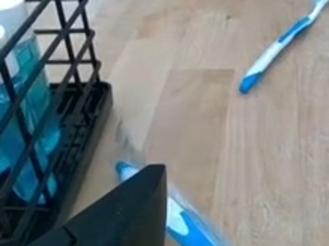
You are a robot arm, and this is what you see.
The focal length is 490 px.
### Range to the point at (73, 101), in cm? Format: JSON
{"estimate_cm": 31.1}

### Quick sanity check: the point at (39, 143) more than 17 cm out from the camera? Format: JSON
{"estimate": true}

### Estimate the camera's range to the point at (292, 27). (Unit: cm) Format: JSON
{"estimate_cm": 38.6}

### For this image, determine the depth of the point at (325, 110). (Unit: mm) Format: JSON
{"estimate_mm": 307}

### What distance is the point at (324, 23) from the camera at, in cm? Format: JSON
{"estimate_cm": 40.4}

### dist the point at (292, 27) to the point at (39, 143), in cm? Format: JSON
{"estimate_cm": 23.3}

